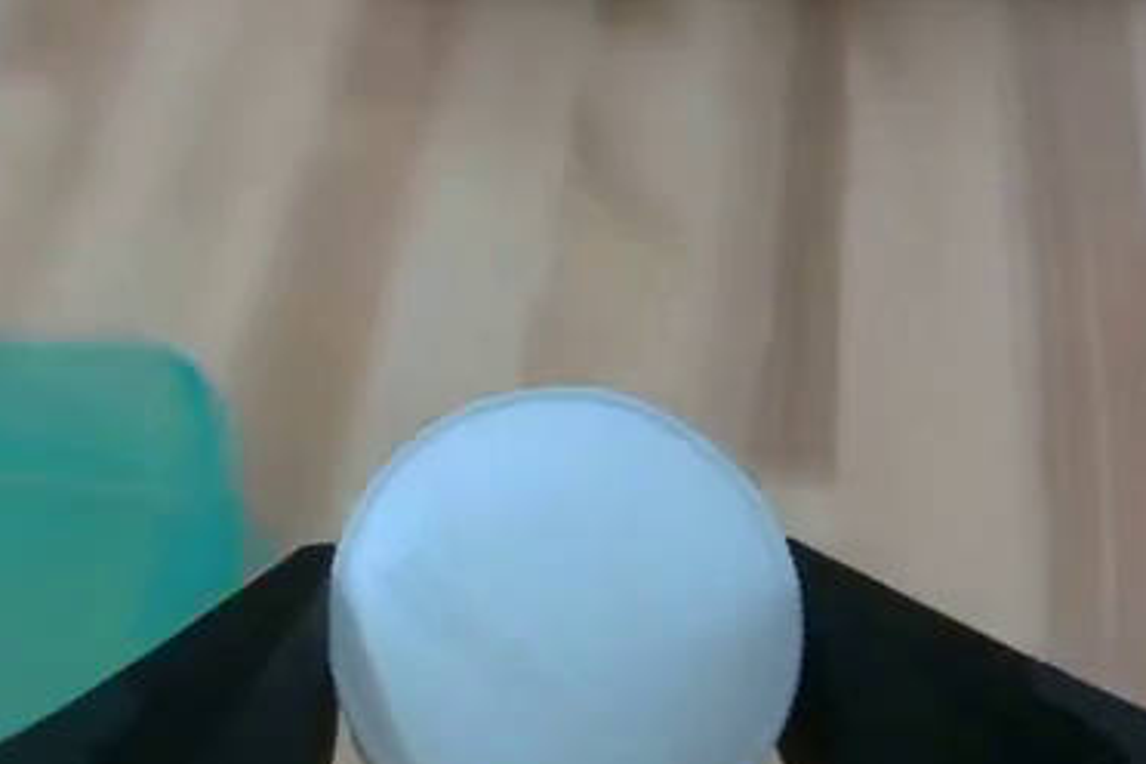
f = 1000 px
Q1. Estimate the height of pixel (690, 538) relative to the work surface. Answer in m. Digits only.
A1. 0.155

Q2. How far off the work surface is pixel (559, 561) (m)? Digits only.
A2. 0.154

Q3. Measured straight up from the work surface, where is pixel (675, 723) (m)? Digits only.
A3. 0.151

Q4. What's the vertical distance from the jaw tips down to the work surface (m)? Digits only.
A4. 0.139

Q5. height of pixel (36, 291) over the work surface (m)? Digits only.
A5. 0.000

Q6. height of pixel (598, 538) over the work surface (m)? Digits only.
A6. 0.154

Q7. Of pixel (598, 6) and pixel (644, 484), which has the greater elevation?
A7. pixel (644, 484)

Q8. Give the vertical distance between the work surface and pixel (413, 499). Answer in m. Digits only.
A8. 0.154

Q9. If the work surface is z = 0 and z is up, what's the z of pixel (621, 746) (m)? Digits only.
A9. 0.150

